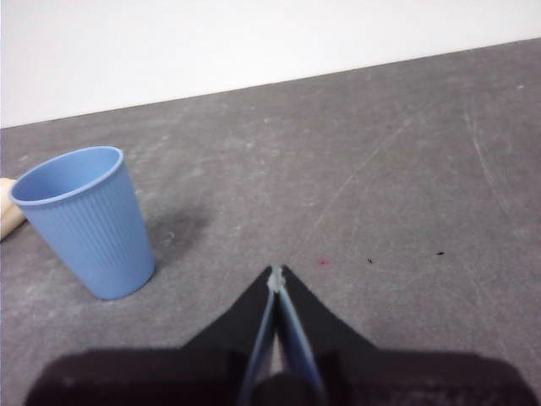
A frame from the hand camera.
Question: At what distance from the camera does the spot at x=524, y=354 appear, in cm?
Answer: 21.3cm

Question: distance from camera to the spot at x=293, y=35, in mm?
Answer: 684mm

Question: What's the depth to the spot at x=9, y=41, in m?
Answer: 0.721m

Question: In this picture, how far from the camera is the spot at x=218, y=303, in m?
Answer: 0.290m

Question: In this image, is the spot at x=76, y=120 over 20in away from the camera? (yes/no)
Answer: Yes

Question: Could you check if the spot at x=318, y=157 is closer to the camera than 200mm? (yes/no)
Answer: No

